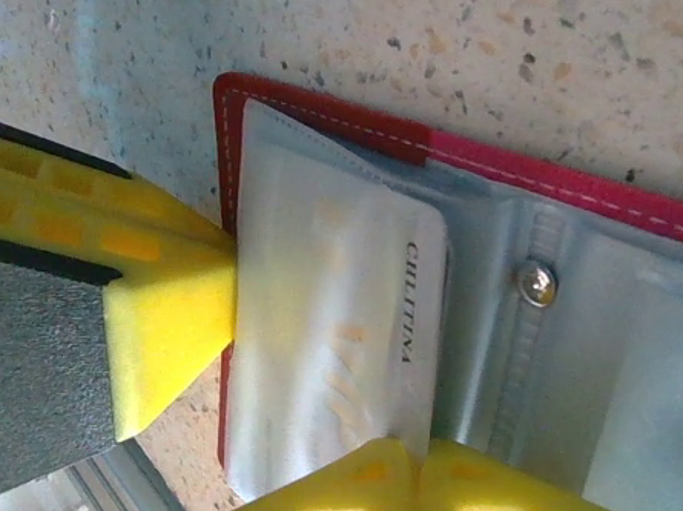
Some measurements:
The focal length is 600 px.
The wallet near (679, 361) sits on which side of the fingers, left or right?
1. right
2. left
1

